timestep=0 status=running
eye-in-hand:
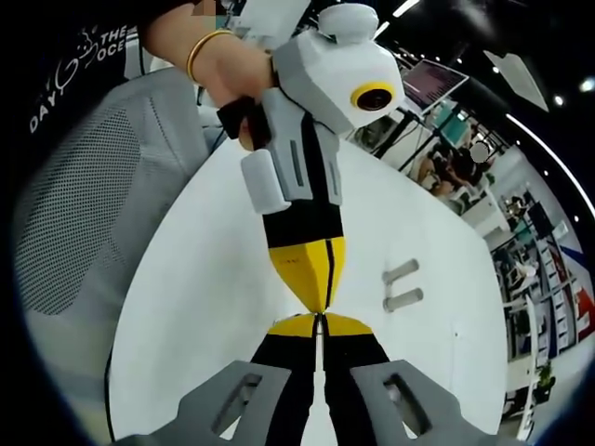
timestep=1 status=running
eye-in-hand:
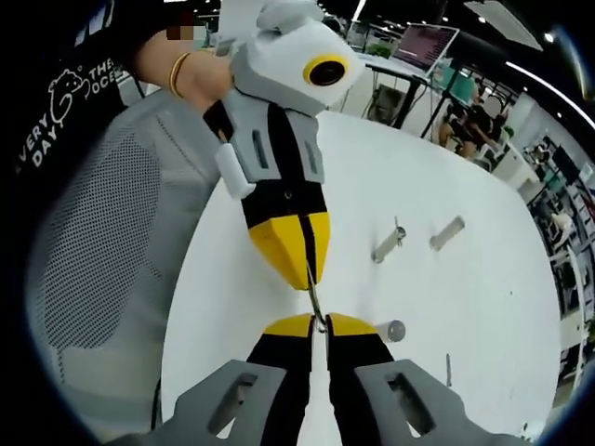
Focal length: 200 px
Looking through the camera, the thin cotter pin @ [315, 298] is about 11.7 centimeters away.
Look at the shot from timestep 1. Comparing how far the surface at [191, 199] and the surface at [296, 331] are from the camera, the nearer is the surface at [296, 331].
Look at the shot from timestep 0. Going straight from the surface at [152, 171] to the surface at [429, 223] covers 63.5 centimeters.
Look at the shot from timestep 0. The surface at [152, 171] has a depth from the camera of 22.0 centimeters.
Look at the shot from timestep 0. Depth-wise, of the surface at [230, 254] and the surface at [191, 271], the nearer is the surface at [191, 271].
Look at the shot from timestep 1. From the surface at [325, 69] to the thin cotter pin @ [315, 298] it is 14.0 centimeters.
